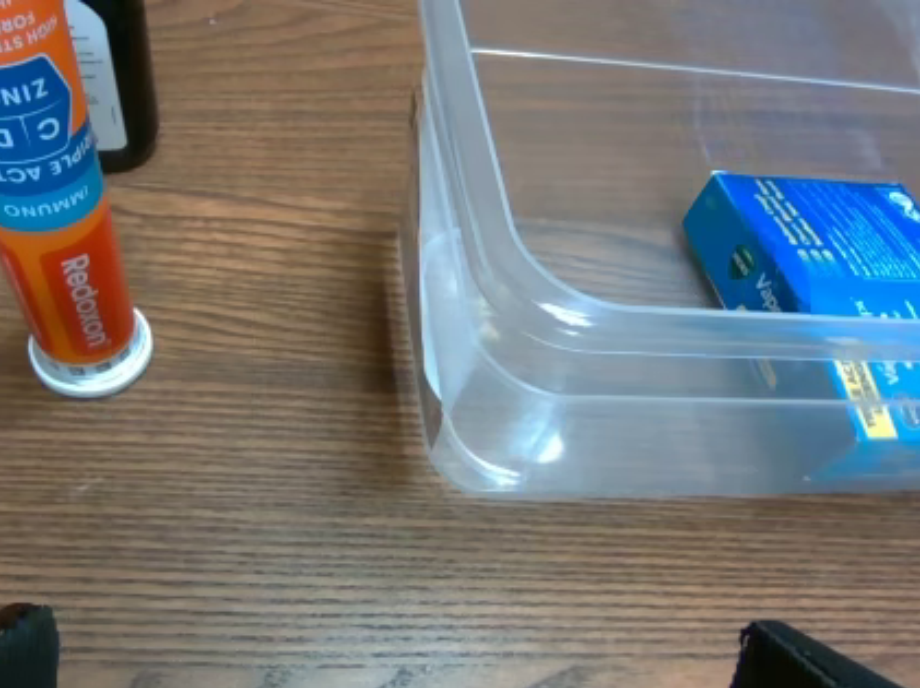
Q1. Does a leftward nudge carry the blue box at (816, 247) away from the centre or toward the centre of the image?
A1. Toward the centre.

Q2. Looking at this photo's reflection in a mirror, which side of the picture is the dark bottle at (132, 129) on, left or right?
A2. Right.

Q3. Where would you grab the dark bottle at (132, 129), its left or right side, to pull it in toward the middle of the image?
A3. Right.

